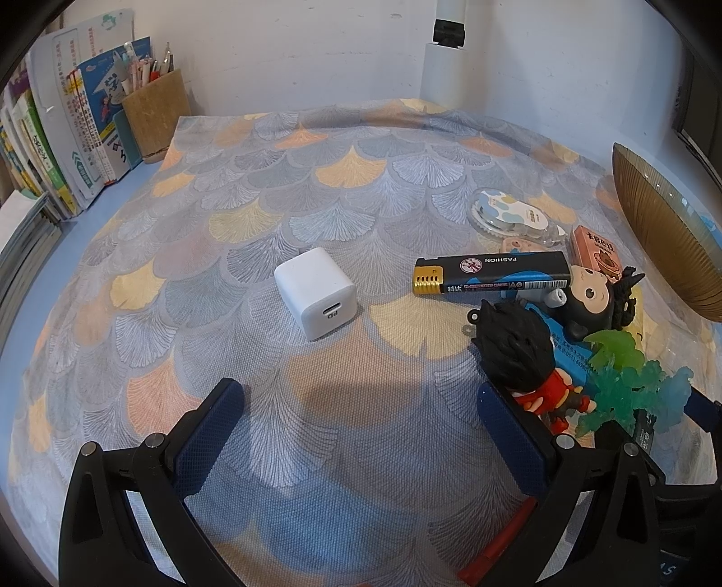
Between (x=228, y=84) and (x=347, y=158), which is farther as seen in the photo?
(x=228, y=84)

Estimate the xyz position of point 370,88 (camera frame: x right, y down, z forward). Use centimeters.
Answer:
(1.6, -27.9, 28.7)

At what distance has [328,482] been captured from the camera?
9.1cm

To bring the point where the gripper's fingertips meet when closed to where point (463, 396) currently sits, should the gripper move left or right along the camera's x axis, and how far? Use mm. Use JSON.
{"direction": "right", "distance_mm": 47}

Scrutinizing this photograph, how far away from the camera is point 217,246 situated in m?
0.165

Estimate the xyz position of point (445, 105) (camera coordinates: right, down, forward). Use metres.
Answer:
(0.090, -0.201, 0.225)

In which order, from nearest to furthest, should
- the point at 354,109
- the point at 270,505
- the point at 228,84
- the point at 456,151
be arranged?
1. the point at 270,505
2. the point at 456,151
3. the point at 354,109
4. the point at 228,84

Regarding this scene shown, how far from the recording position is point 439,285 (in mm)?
130

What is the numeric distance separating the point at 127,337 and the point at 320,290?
0.126 meters

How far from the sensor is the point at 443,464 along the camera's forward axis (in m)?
0.094

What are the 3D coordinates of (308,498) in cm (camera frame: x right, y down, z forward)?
(-1.9, 7.6, 8.6)

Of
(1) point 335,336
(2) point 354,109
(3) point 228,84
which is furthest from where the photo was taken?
(3) point 228,84

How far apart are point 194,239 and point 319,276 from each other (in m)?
0.120

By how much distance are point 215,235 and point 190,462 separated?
0.500 feet

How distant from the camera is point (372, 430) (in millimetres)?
103

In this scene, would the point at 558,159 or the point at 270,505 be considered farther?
the point at 558,159

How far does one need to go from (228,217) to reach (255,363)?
0.397ft

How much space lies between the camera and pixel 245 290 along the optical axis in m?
0.144

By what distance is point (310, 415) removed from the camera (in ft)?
0.351

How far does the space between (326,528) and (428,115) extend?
12.48 inches

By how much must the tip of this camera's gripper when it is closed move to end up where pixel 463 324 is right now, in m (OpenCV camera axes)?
(0.053, -0.023, 0.002)

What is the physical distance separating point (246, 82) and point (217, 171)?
193 millimetres

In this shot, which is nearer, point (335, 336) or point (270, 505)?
point (270, 505)

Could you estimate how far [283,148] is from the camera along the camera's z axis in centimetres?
23.9

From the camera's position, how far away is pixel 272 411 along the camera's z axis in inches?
4.22

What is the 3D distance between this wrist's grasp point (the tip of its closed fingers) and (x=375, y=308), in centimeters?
3.3

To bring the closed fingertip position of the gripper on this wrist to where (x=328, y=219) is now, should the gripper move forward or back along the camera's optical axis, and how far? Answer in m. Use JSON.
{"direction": "forward", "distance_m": 0.047}
